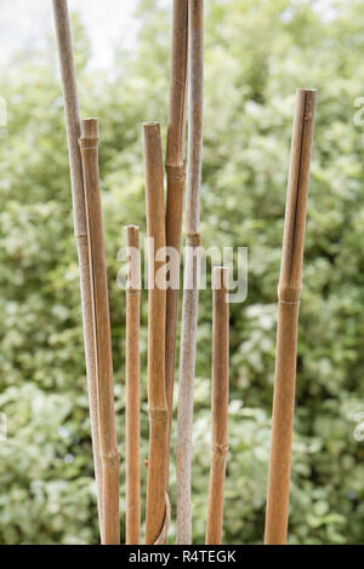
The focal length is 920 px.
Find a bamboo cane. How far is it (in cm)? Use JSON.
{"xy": [290, 319], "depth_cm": 56.5}
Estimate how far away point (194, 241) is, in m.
0.606
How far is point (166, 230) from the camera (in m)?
0.584
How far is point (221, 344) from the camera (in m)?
0.591
